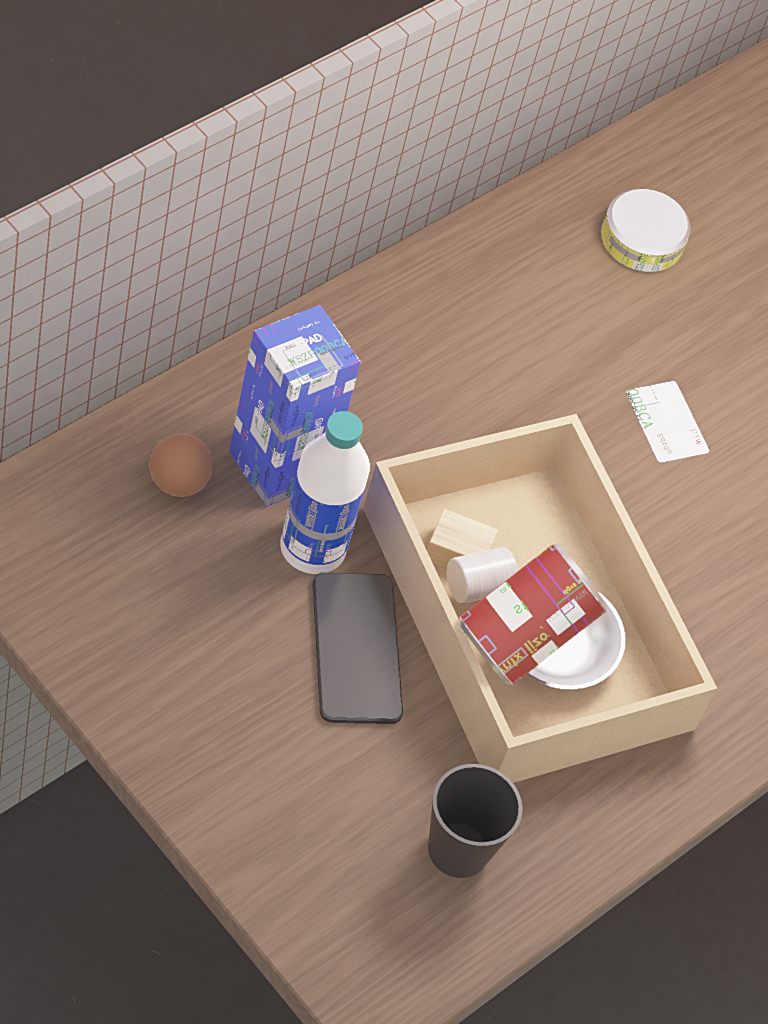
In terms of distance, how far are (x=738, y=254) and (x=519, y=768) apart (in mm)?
670

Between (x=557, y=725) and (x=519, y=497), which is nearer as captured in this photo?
(x=557, y=725)

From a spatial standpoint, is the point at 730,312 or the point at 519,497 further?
the point at 730,312

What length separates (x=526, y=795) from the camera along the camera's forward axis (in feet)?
7.287

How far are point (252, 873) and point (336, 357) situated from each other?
1.457ft

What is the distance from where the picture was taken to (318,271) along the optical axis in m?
2.618

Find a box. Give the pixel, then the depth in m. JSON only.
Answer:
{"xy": [289, 397], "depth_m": 2.205}

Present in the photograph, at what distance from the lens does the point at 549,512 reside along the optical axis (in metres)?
2.386

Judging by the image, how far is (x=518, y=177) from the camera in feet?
8.573

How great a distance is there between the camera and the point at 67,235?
7.339 feet

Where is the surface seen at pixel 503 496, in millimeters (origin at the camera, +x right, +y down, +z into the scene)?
(110, -14, 2388)

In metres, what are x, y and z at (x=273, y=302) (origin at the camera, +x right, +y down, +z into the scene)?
(-0.111, -0.211, 2.601)

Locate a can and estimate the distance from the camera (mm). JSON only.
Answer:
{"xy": [532, 614], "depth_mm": 2174}

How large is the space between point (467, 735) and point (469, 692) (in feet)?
0.160

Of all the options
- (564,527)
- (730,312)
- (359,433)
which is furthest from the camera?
(730,312)

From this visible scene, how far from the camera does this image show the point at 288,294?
2.611m

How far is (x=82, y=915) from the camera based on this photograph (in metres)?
3.069

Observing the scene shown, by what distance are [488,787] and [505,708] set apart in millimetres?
130

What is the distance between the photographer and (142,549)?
2.294 meters
